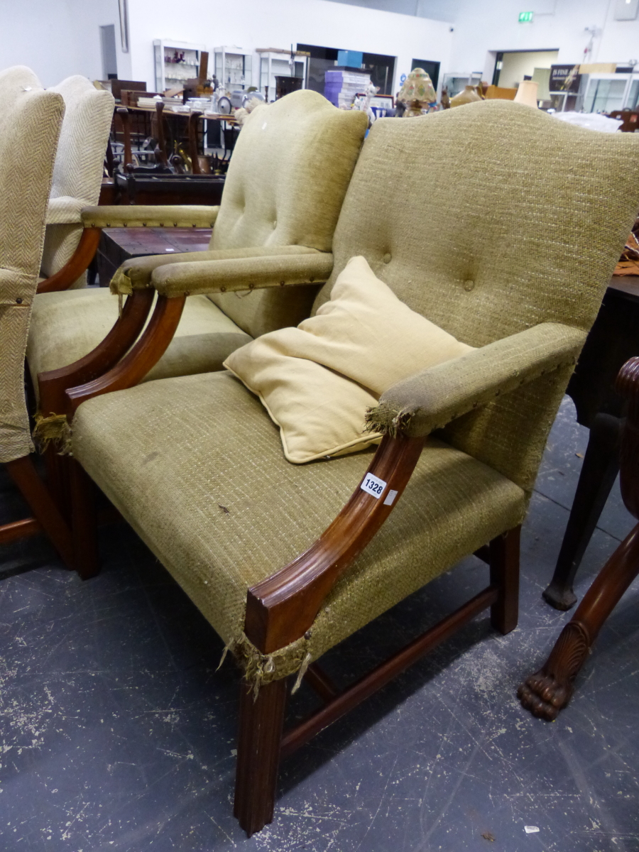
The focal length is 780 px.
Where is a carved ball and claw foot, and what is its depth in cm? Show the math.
Position in the image: (556, 674)
Edges: (533, 715), (583, 627)
Size in the image = sqrt((583 - 533)^2 + (715 - 627)^2) = 101 px
Physical size: about 18.6 cm
Distance from the camera = focal length * physical size / size in the image = 780 * 18.6 / 101 = 143.6 cm
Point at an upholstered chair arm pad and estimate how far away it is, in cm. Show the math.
Position in the image: (473, 379)
Edges: (370, 425), (583, 331)
Size in the image = sqrt((583 - 370)^2 + (425 - 331)^2) = 233 px
Physical size: about 32.5 cm
Distance from the camera = focal length * physical size / size in the image = 780 * 32.5 / 233 = 108.8 cm
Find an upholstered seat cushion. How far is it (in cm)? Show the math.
Position in the image: (273, 504)
Edges: (72, 446), (515, 525)
Size in the image = sqrt((515 - 72)^2 + (525 - 446)^2) = 450 px
Physical size: about 70.5 cm
Distance from the camera = focal length * physical size / size in the image = 780 * 70.5 / 450 = 122.2 cm
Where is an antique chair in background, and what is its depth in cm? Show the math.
Position in the image: (242, 250)
Edges: (40, 399), (365, 130)
Size in the image = sqrt((365 - 40)^2 + (399 - 130)^2) = 422 px
Physical size: about 92.1 cm
Distance from the camera = focal length * physical size / size in the image = 780 * 92.1 / 422 = 170.2 cm
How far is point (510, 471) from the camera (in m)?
1.353
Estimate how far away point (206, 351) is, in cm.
167.9
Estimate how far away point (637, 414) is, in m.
1.266
